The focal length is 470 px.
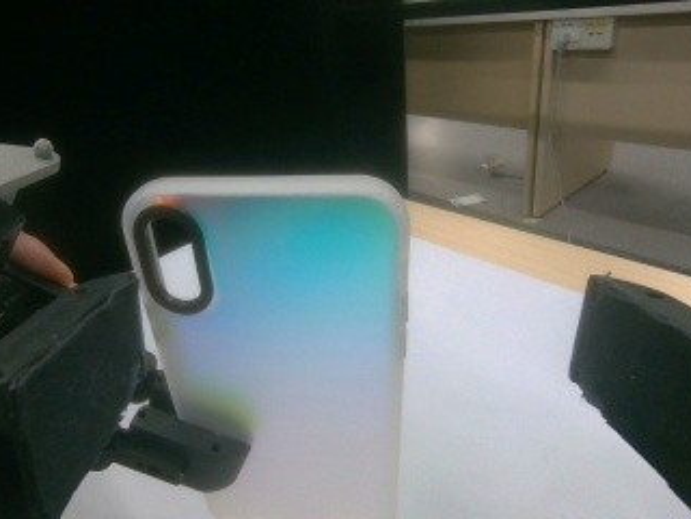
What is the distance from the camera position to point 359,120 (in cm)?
146.8

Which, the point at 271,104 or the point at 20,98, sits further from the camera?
the point at 271,104

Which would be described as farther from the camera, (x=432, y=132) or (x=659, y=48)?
(x=432, y=132)

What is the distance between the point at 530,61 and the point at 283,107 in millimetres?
808

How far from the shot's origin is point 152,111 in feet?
3.187

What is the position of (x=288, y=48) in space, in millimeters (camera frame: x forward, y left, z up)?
(1330, 165, 602)

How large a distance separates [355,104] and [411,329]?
1.210m

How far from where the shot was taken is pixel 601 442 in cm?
26.8

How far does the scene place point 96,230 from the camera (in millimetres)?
890

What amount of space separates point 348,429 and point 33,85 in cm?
87.2

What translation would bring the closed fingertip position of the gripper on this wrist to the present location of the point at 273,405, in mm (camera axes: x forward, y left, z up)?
(30, 23, -38)

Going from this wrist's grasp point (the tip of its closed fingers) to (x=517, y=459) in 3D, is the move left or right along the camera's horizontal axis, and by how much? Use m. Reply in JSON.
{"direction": "right", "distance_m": 0.093}

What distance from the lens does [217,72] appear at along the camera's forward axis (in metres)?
1.125

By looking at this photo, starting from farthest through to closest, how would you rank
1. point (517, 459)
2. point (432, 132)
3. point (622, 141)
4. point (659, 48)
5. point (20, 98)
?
point (432, 132)
point (622, 141)
point (659, 48)
point (20, 98)
point (517, 459)

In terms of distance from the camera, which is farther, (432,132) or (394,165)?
(432,132)

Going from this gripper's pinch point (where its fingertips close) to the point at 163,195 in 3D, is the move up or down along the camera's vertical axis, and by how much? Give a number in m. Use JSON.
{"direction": "up", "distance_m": 0.022}

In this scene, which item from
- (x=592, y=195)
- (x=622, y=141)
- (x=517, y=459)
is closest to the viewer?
(x=517, y=459)

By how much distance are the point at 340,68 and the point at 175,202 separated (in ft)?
4.694

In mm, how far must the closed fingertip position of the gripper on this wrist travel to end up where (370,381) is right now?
39

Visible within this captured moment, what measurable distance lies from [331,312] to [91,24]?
977 mm

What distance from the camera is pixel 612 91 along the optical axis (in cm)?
142.4

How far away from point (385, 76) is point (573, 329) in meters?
1.162

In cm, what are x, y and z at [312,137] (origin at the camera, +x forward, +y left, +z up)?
(146.0, 10.6, 38.0)

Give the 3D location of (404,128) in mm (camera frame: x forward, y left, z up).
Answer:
(1419, -175, 391)

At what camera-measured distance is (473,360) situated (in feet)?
1.086

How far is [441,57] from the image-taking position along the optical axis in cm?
173.8

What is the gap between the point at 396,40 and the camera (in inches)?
50.72
